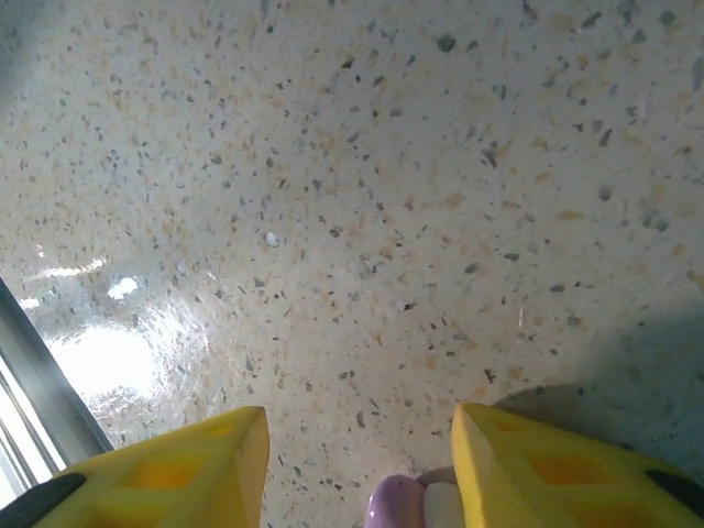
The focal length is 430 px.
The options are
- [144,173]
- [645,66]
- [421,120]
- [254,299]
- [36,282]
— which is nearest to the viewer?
[645,66]

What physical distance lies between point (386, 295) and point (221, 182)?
6.0 centimetres

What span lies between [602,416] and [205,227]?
4.37 inches

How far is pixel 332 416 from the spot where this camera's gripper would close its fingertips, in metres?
0.020

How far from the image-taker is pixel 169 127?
0.434 ft

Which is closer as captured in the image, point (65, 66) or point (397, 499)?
point (397, 499)

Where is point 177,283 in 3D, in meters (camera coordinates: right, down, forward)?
(-0.057, 0.005, 0.140)

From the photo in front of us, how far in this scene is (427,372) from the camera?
9.5 cm

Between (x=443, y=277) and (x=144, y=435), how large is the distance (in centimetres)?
13.7

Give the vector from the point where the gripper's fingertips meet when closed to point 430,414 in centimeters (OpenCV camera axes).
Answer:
(1.6, -0.2, 0.3)

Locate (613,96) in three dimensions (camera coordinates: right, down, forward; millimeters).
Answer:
(43, -29, 71)

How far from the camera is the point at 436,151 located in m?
0.088

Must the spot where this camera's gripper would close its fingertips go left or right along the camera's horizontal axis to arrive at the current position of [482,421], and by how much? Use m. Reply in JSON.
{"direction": "right", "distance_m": 0.023}

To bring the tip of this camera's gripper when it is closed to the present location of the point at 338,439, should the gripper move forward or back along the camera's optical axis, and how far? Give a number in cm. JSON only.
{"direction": "forward", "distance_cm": 1.9}

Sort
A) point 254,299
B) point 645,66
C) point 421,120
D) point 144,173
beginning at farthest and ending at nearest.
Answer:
point 144,173, point 254,299, point 421,120, point 645,66

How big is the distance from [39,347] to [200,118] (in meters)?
0.161

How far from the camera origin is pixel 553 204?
0.077m

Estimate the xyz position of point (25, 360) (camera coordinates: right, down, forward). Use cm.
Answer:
(-16.8, 4.7, 21.8)

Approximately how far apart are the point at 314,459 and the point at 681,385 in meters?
0.087

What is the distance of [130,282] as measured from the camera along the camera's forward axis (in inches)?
6.12

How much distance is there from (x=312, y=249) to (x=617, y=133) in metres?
0.068

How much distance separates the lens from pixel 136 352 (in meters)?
0.159

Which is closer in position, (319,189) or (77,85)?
(319,189)

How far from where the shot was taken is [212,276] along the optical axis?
13.0 cm

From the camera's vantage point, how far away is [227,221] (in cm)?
12.4

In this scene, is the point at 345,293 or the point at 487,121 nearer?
the point at 487,121

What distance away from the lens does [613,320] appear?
0.075m
